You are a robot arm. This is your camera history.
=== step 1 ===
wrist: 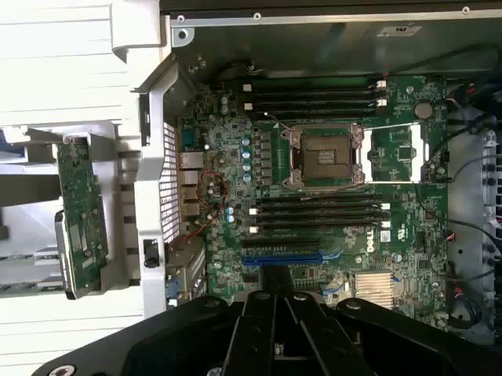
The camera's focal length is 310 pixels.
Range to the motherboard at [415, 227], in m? 0.358 m
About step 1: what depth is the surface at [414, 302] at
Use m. 0.363 m
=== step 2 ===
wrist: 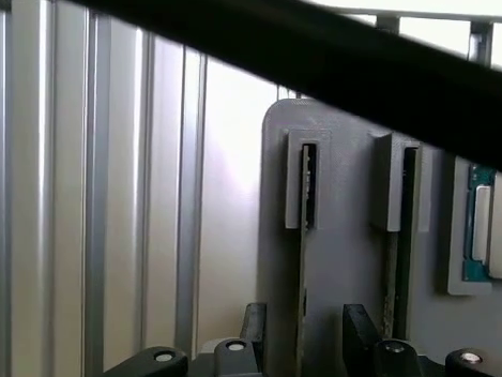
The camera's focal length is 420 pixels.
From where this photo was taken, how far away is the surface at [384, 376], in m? 0.090 m
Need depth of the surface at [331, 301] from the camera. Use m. 0.171 m
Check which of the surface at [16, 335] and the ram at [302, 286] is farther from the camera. the surface at [16, 335]
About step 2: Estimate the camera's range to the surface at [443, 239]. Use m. 0.166 m
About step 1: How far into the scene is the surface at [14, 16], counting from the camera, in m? 0.377 m
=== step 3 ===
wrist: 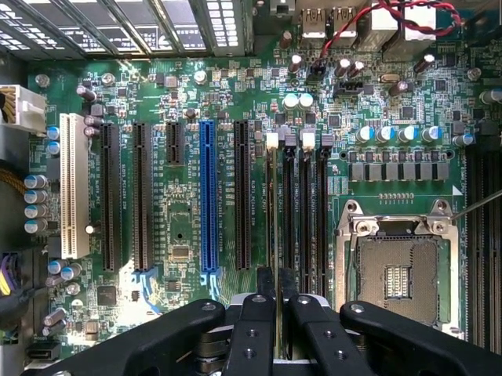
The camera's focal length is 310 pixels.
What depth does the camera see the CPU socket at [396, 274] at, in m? 0.191 m
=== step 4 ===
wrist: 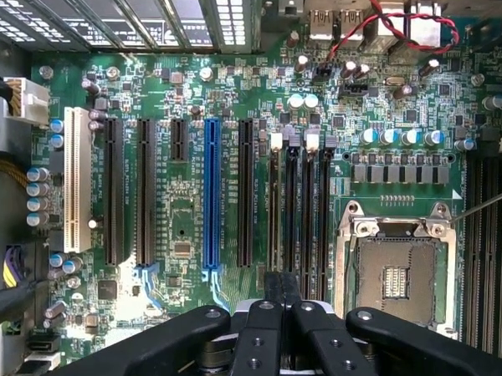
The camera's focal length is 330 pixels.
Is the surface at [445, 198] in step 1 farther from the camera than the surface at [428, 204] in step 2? yes
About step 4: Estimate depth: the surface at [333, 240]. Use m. 0.208 m
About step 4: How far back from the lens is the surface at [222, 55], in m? 0.207 m
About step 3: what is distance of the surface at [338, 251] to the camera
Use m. 0.192 m
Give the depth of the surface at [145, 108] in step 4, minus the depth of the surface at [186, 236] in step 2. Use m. 0.027 m
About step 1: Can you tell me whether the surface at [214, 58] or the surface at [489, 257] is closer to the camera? the surface at [214, 58]
